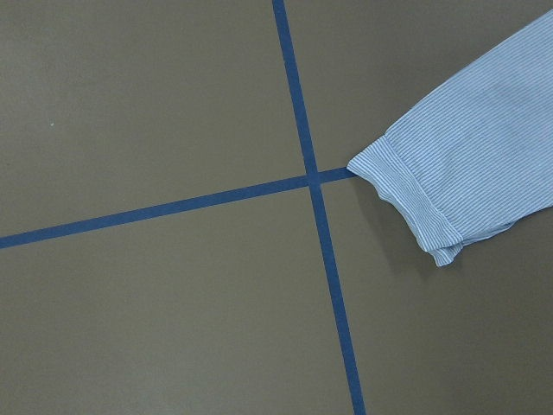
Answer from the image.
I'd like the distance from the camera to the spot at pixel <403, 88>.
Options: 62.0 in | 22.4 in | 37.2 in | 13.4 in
13.4 in
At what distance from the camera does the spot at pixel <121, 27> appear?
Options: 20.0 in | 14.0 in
14.0 in
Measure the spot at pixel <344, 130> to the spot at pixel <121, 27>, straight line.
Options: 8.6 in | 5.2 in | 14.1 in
8.6 in
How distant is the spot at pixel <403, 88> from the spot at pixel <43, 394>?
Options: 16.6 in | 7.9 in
16.6 in
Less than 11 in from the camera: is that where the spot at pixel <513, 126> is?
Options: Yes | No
No
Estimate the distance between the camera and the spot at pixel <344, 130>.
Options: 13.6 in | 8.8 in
13.6 in
